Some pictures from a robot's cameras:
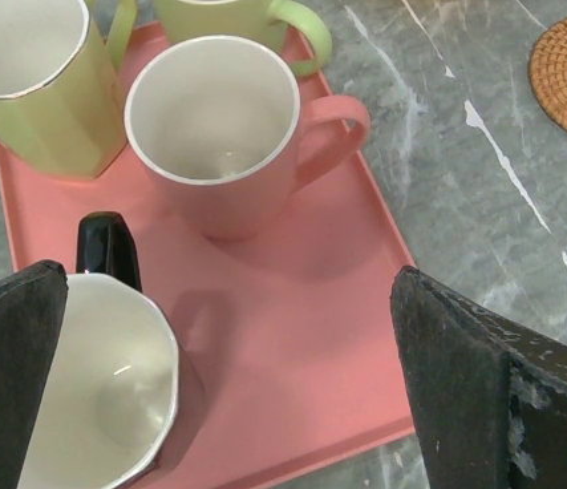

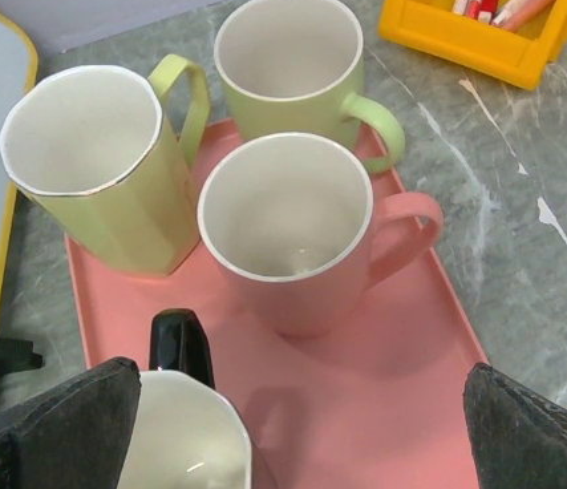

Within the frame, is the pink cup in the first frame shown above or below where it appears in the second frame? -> Above
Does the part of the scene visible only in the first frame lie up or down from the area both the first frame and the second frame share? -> Down
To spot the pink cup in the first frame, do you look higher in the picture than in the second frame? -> Yes
